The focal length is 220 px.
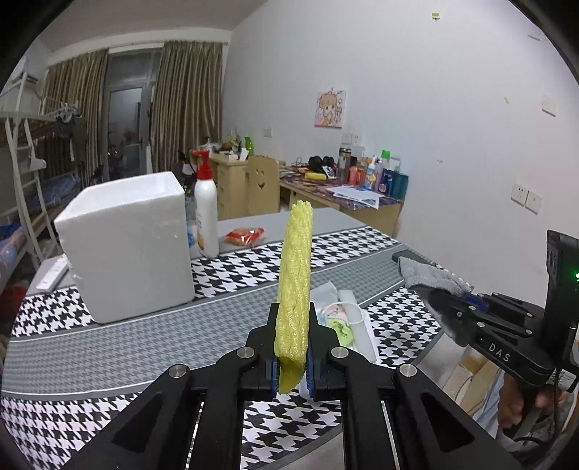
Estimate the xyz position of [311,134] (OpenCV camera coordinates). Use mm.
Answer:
(164, -966, 1649)

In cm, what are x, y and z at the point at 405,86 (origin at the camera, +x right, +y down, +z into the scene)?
(67.0, -96.3, 90.5)

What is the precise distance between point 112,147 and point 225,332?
13.027ft

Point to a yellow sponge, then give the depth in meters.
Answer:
(295, 289), 0.091 meters

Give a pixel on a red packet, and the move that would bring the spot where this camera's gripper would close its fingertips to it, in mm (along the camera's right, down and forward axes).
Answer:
(246,235), offset (-93, -68, 328)

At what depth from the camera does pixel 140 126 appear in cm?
256.8

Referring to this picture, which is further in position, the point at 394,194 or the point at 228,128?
the point at 228,128

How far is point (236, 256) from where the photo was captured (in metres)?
0.424

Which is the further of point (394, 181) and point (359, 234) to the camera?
point (394, 181)

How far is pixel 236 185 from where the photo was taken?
1.814 metres

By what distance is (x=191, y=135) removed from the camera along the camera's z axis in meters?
3.028

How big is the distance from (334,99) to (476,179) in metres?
1.127

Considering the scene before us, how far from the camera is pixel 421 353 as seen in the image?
0.246m

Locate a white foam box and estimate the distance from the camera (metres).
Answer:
[126,246], 0.206 metres

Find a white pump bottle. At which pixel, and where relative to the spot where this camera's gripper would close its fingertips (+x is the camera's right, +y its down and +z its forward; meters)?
[206,216], offset (-0.147, -0.096, 0.234)

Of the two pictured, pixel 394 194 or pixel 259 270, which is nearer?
pixel 259 270

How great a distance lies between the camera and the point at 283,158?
2.029 m

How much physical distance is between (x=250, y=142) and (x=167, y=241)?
2.581 m

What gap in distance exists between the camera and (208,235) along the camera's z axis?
1.256 ft

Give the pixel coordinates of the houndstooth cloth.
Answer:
(108,354)

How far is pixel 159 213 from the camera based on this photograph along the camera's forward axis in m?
0.217

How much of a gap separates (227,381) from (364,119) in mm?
1555
